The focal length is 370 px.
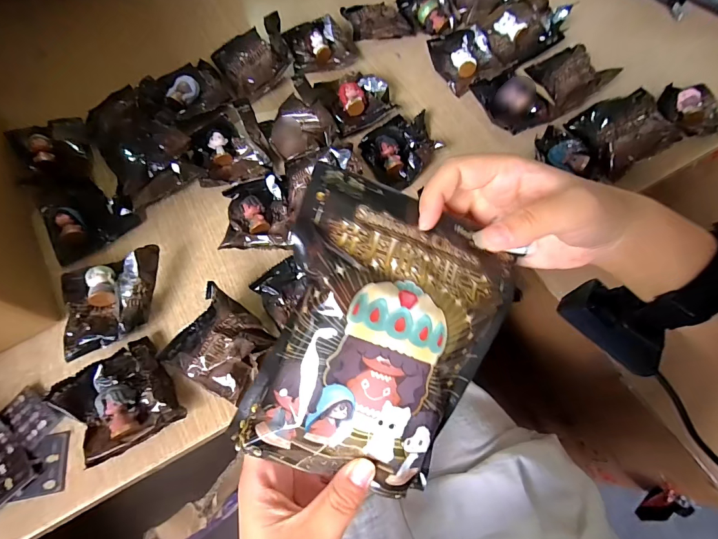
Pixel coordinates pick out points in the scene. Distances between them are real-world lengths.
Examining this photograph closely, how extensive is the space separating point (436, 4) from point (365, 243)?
1.564ft

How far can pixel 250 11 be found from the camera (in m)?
0.553

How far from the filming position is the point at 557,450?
0.427 m

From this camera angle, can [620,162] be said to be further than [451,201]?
Yes

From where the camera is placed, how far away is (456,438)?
410mm

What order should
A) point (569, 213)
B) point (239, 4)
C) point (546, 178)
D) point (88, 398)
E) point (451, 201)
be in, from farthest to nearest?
1. point (239, 4)
2. point (88, 398)
3. point (451, 201)
4. point (546, 178)
5. point (569, 213)

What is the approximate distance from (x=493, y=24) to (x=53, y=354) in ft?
2.076

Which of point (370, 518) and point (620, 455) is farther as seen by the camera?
point (620, 455)

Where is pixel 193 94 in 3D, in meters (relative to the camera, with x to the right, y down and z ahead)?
(-0.196, -0.207, 0.436)

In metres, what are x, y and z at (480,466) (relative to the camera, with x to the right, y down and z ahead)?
(0.126, 0.205, 0.385)

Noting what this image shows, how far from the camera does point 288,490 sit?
0.713ft

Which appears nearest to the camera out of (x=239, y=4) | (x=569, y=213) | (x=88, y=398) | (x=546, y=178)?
(x=569, y=213)

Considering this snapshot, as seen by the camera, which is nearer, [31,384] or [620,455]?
[31,384]

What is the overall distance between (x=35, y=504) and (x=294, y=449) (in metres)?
0.265

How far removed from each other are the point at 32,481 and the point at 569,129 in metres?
0.617

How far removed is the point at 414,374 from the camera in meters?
0.188

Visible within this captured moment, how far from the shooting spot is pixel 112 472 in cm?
30.1

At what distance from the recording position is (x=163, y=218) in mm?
391

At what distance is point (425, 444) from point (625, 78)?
56.9cm

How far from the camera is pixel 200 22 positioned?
21.38 inches

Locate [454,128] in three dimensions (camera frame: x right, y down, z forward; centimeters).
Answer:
(11.6, -17.1, 44.7)

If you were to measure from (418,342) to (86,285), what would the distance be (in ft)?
1.072

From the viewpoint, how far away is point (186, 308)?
35.5 cm
